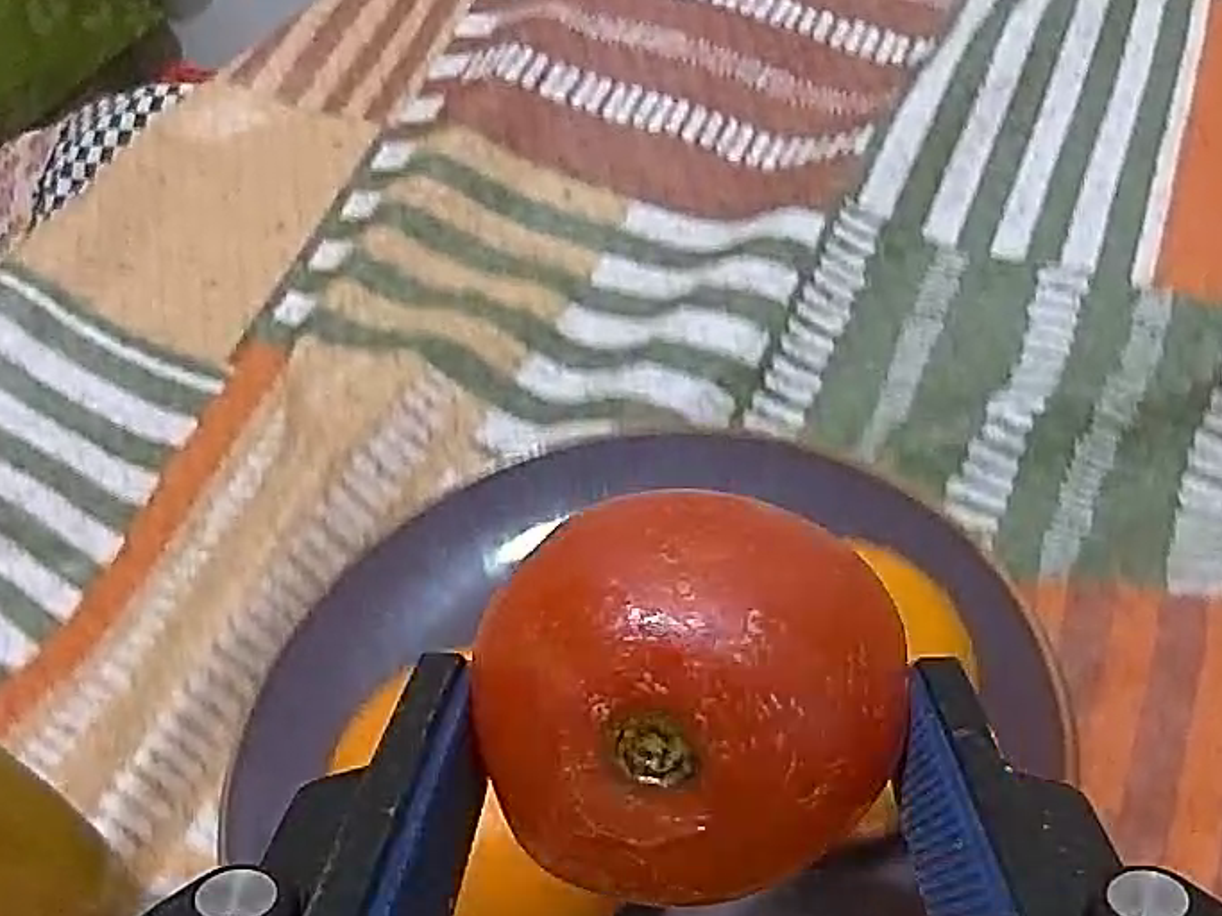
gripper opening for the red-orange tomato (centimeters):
4.3
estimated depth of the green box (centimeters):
119.8
